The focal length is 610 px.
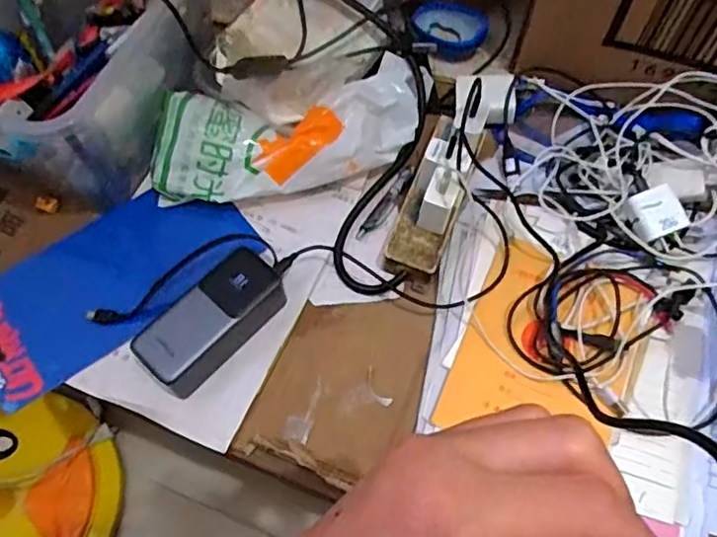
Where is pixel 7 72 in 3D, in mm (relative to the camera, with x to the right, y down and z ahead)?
(-328, -183, 571)

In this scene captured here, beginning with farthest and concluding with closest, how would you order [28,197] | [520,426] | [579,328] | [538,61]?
1. [538,61]
2. [28,197]
3. [579,328]
4. [520,426]

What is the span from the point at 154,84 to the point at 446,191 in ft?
0.957

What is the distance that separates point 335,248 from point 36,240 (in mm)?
295

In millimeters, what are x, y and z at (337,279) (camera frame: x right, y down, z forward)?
(-20, 11, 571)

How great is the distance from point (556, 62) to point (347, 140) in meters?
0.252

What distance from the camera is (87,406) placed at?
850 millimetres

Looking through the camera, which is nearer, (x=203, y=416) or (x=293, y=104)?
(x=203, y=416)

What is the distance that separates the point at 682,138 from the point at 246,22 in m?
0.462

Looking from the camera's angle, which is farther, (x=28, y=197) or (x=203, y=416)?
(x=28, y=197)

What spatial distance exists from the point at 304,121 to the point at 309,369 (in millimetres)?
233

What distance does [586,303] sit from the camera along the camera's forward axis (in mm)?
532

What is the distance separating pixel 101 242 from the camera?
563mm

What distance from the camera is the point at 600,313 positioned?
0.530 metres

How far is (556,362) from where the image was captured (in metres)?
0.504

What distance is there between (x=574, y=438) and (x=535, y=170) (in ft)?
1.567

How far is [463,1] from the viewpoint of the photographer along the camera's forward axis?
27.78 inches

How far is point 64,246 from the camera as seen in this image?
0.560m

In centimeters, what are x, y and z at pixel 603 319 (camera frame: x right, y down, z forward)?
(21.1, 4.4, 52.6)

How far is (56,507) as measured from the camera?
830 millimetres

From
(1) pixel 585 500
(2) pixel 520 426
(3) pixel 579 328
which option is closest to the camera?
(1) pixel 585 500

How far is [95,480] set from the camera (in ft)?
2.764

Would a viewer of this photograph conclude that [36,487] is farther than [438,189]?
Yes
